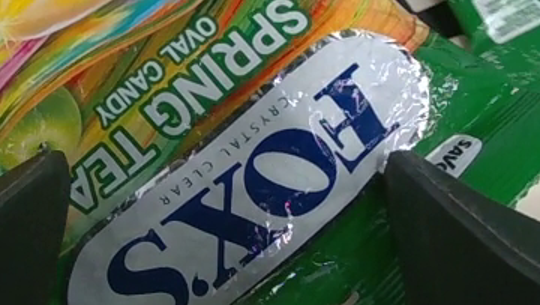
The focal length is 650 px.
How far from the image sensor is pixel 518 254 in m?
0.088

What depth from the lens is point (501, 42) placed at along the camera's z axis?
0.556ft

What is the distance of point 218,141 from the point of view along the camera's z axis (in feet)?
0.479

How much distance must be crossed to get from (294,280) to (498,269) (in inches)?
2.31

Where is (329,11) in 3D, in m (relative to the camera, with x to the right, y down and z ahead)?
(0.014, -0.034, 0.152)

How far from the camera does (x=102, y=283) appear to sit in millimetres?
143

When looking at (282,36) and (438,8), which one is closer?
(282,36)

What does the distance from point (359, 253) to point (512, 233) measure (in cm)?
5.1

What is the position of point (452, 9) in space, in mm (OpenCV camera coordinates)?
(50, -39, 177)

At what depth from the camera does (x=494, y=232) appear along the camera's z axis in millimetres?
97

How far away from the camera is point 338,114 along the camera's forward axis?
0.145 m

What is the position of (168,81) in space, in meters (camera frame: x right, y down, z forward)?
(-0.024, -0.017, 0.153)

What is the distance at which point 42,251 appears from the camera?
5.03 inches

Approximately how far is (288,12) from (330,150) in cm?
3.5

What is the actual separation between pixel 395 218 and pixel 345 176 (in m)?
0.014

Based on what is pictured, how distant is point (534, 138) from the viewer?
14.2 centimetres

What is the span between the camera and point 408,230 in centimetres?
13.2

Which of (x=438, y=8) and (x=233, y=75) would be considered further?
(x=438, y=8)

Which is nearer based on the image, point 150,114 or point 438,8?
point 150,114

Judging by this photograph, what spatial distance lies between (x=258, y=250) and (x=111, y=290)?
0.109 feet
